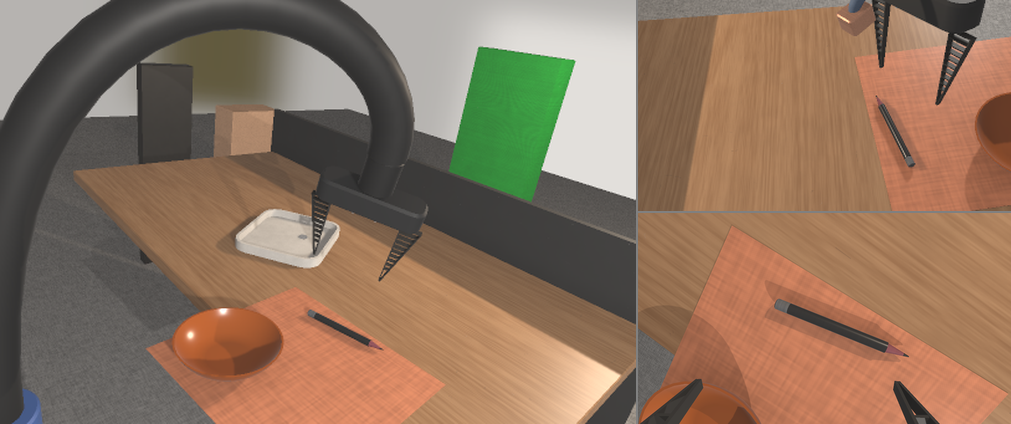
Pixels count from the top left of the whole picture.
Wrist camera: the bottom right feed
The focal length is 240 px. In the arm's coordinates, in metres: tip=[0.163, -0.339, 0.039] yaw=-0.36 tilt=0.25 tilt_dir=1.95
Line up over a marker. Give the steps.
Marker: at (837, 328)
Going straight down, the gripper lands at: (828, 330)
Offset right in the picture ~ 0.011 m
Offset up in the picture ~ 0.006 m
Picture right, in the arm's axes = (cos(yaw), sin(yaw)) = (cos(-0.36), sin(-0.36)) = (0.936, -0.352)
Picture up, in the arm's axes = (-sin(yaw), cos(yaw)) = (0.352, 0.936)
Move = offset right * picture right + offset up * picture up = 0.011 * (0.936, -0.352) + 0.006 * (0.352, 0.936) = (0.012, 0.002) m
New position = tip + move = (0.163, -0.339) + (0.012, 0.002) = (0.175, -0.337) m
Distance to move = sqrt(0.012**2 + 0.002**2) = 0.012 m
Lined up to begin with (within 0.02 m)? 0.012 < 0.02, so yes
